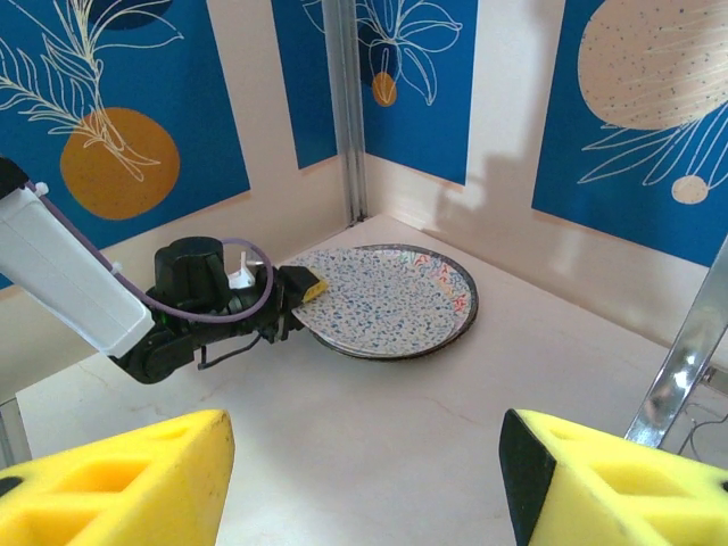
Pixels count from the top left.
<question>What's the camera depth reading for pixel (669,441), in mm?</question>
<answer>I'd say 455 millimetres.</answer>
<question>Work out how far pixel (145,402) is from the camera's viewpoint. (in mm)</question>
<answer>The camera is 590 millimetres from pixel (145,402).</answer>
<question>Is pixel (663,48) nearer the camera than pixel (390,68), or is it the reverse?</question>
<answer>Pixel (663,48) is nearer the lens.</answer>
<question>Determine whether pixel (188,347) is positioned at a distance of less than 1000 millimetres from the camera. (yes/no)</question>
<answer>Yes</answer>
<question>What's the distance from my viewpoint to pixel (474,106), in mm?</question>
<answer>The camera is 679 millimetres from pixel (474,106).</answer>
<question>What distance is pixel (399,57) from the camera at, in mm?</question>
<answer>The camera is 744 millimetres from pixel (399,57).</answer>
